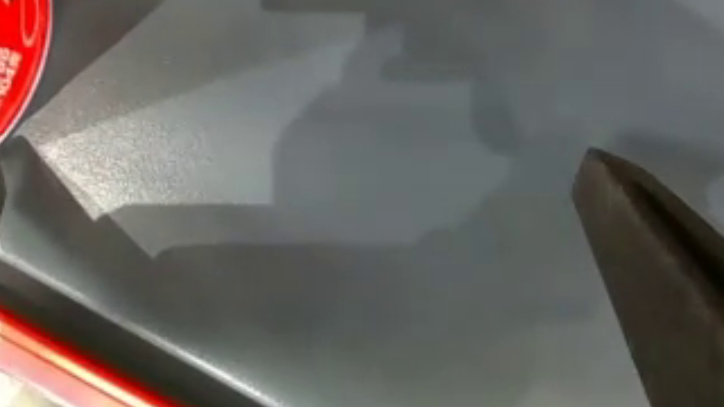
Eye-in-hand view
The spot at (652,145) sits 15.2 centimeters from the camera.
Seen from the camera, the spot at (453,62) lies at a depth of 14.2 centimeters.
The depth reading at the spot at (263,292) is 13.8 centimeters.
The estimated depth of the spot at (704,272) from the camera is 10.4 centimeters.
